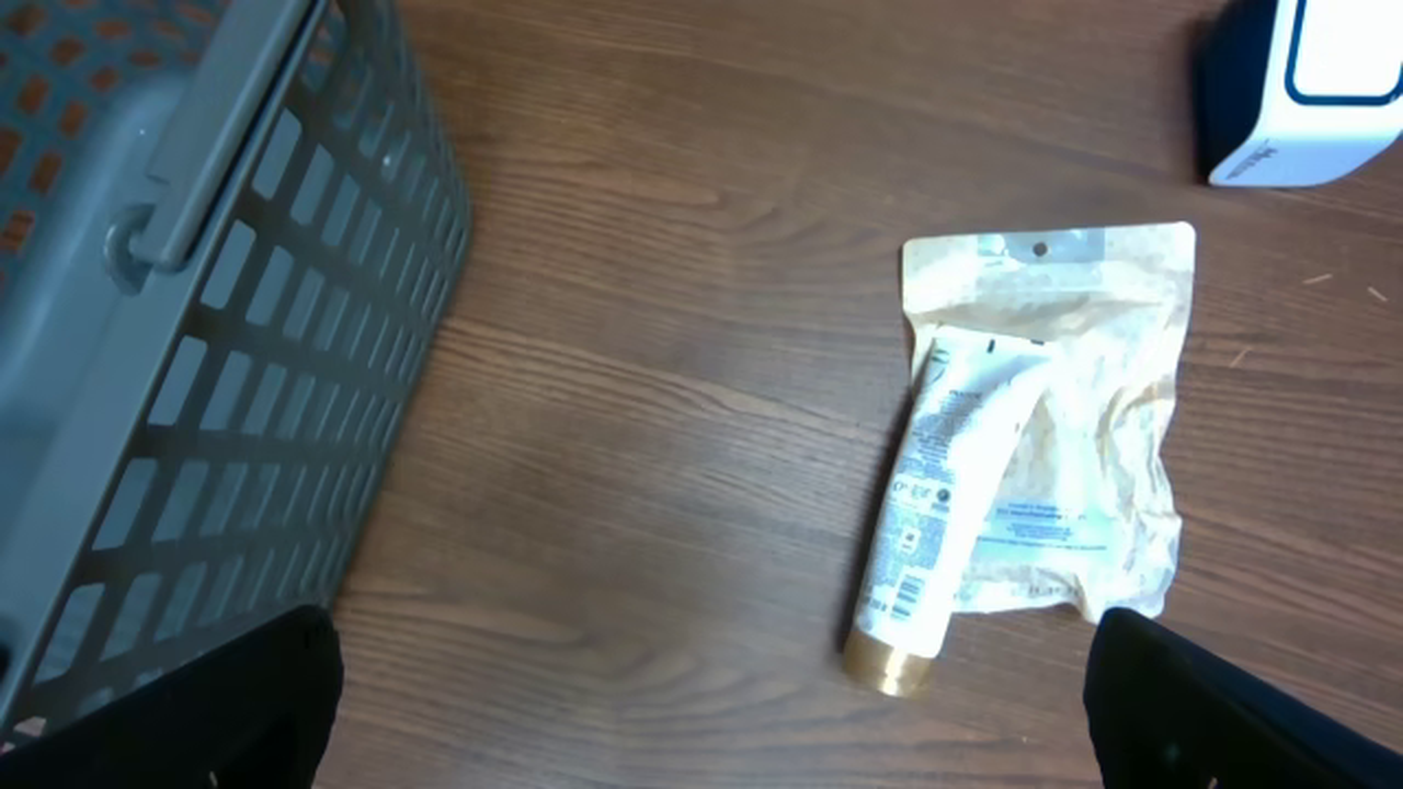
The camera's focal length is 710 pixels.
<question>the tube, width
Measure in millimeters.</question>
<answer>53</answer>
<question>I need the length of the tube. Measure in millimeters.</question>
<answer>217</answer>
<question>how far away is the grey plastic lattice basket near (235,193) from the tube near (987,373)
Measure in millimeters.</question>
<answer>371</answer>
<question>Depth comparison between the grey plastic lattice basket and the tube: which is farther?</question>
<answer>tube</answer>
